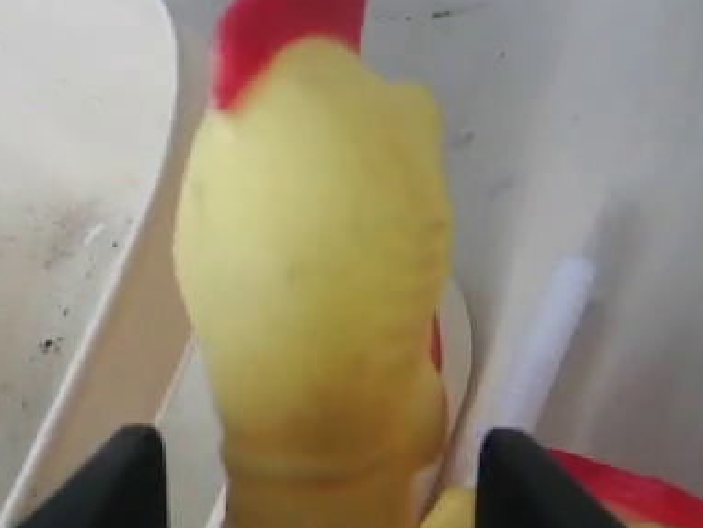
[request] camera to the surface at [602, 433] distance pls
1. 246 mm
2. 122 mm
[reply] 1
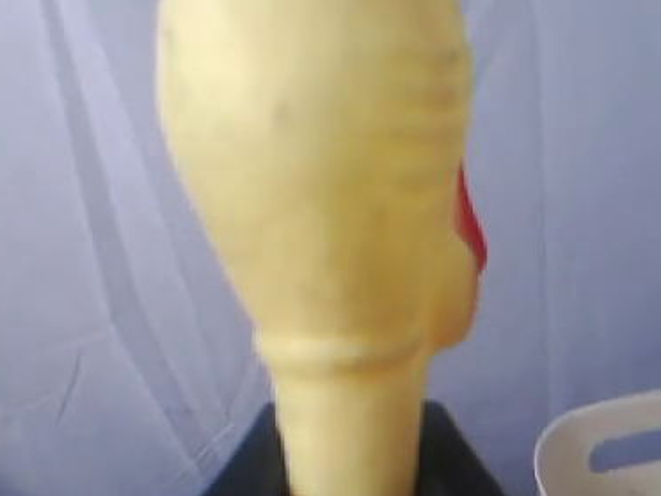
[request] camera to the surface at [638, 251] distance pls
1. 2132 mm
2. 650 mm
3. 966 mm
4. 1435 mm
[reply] 2
